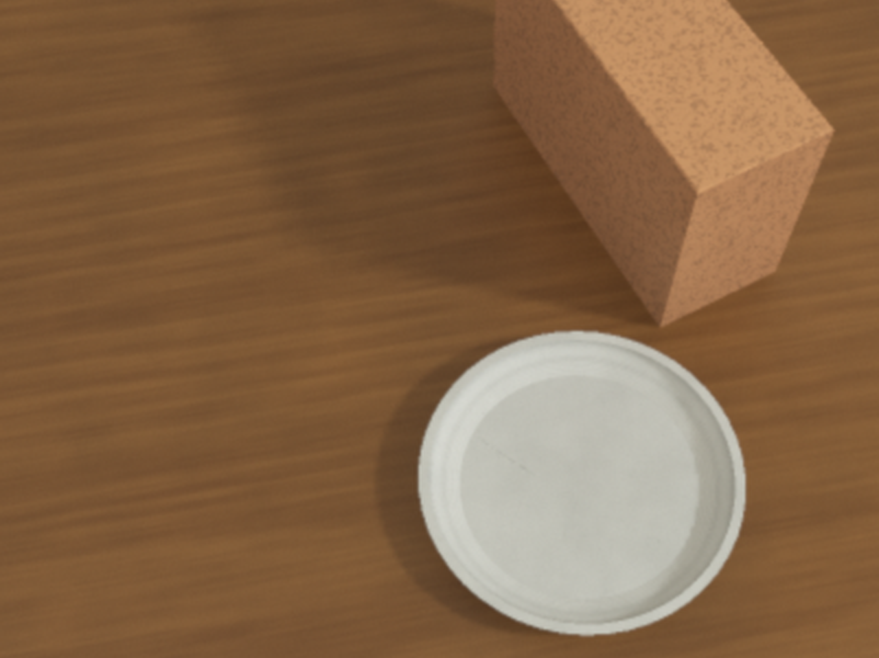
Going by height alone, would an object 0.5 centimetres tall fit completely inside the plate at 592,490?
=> Yes.
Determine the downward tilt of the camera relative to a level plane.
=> 61 deg.
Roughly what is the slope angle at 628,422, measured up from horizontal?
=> 0 deg.
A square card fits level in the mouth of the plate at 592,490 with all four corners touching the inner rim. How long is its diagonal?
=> 13.1 centimetres.
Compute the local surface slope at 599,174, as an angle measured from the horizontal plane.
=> 90 deg.
